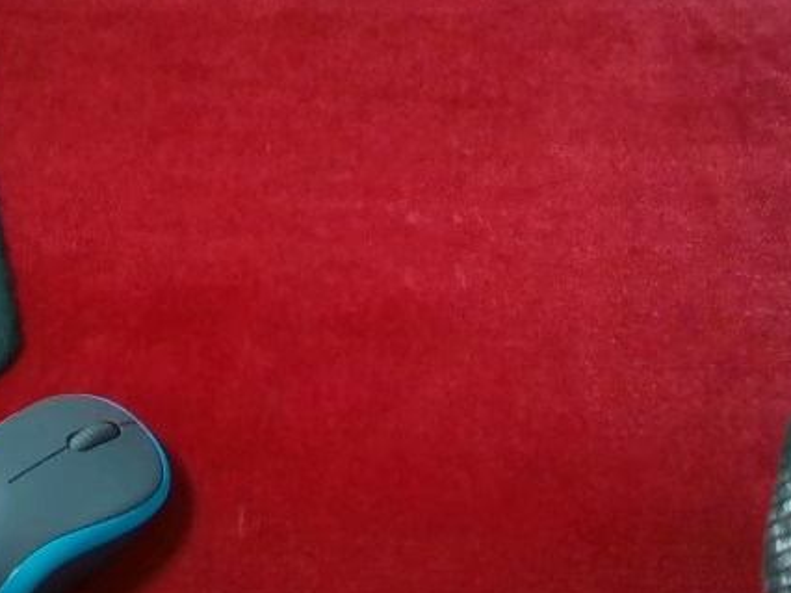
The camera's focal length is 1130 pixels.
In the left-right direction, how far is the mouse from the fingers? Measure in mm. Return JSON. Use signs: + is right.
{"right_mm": -72}

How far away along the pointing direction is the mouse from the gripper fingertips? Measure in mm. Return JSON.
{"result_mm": 199}

